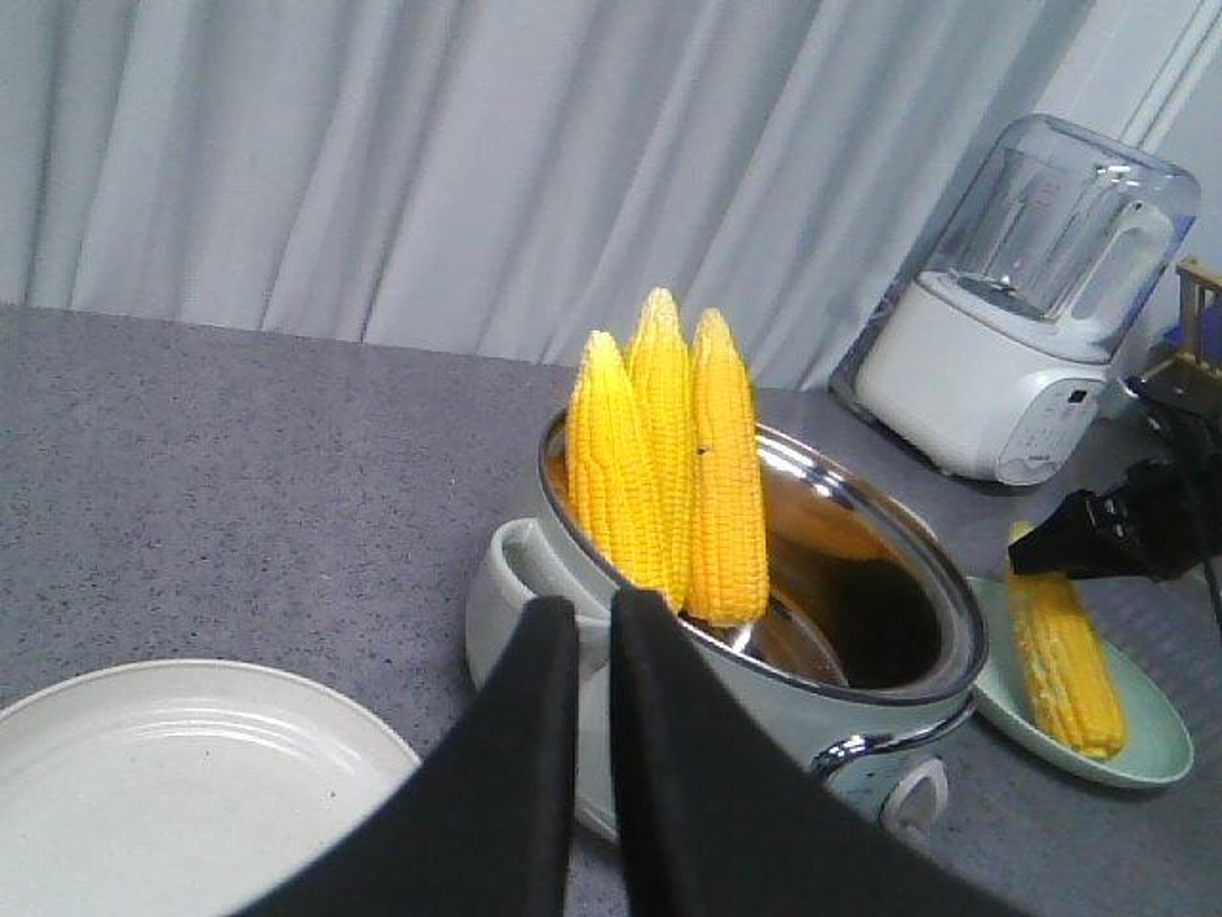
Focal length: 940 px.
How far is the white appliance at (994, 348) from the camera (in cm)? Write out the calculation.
Real span ~ 36.5 cm
Edge pixels: (937, 464), (1100, 138)
Span in the image = sqrt((1100 - 937)**2 + (464 - 138)**2) = 364 px
Depth = focal length * real span / span in the image = 940 * 36.5 / 364 = 94.3 cm
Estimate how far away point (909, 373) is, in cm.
101.4
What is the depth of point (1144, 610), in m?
0.92
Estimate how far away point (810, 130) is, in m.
0.88
